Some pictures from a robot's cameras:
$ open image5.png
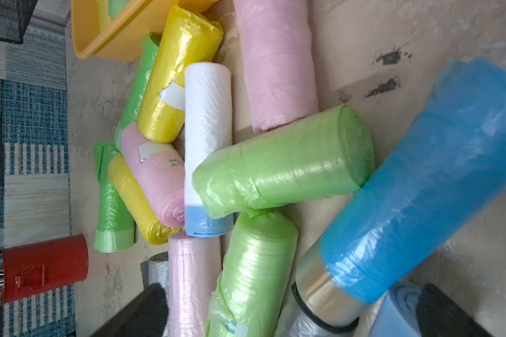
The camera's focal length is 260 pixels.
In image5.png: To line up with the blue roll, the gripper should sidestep right.
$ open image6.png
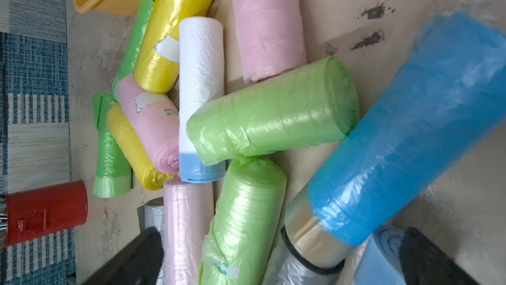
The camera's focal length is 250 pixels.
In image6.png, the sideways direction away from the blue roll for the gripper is left.
